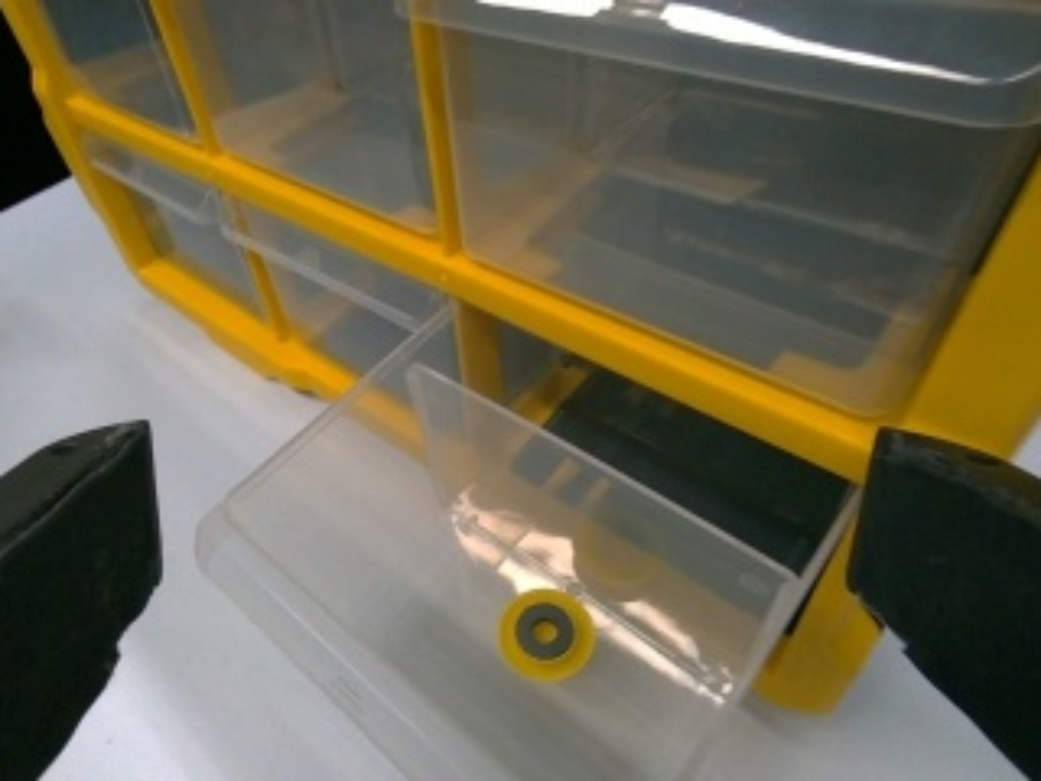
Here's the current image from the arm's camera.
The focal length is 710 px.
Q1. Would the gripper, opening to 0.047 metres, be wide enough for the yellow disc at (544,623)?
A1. yep

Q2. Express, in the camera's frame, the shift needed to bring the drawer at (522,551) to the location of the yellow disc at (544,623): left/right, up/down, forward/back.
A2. 0.002 metres to the right, then 0.014 metres down, then 0.036 metres back

